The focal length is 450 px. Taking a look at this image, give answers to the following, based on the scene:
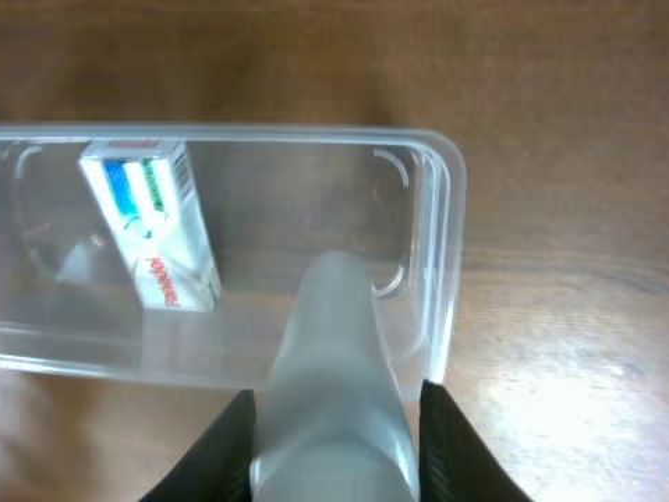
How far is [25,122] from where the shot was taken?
31.3 centimetres

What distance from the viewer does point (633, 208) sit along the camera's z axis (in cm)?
28.9

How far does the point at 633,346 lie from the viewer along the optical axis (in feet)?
1.037

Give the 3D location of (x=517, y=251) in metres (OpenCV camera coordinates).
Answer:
(0.121, 0.001, 0.305)

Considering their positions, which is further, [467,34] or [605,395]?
[605,395]

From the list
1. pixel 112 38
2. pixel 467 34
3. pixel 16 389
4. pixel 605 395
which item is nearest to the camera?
pixel 467 34

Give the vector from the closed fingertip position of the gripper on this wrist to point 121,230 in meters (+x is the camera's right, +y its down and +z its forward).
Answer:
(-0.126, -0.047, 0.176)

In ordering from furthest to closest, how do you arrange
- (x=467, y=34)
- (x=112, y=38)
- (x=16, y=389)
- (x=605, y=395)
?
(x=16, y=389)
(x=605, y=395)
(x=112, y=38)
(x=467, y=34)

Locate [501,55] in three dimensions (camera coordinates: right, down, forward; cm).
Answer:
(9.9, -11.6, 27.1)

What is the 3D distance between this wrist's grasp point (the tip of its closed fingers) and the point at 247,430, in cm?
1.7

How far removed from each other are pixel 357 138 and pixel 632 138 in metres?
0.165

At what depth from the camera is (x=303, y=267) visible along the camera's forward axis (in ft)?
1.060

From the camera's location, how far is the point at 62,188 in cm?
32.5

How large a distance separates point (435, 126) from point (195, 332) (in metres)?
0.232

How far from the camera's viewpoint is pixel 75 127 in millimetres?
309

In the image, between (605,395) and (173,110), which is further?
(605,395)

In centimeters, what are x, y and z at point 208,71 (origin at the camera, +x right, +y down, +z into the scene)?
(-8.2, -11.6, 28.9)

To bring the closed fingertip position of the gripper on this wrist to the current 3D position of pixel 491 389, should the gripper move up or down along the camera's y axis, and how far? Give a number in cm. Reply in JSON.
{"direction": "down", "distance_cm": 6.8}

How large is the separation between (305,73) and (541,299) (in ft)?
0.711

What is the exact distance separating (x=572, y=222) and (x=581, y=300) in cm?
5.5

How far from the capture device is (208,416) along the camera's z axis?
0.372 meters

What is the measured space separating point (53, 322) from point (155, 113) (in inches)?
7.76

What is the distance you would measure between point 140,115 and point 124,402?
23.9 centimetres

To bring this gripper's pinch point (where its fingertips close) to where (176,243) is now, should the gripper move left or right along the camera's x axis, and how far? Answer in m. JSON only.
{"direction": "left", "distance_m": 0.094}

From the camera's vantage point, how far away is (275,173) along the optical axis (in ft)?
1.002

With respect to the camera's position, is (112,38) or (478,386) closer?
(112,38)

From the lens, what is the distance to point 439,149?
29.0 cm
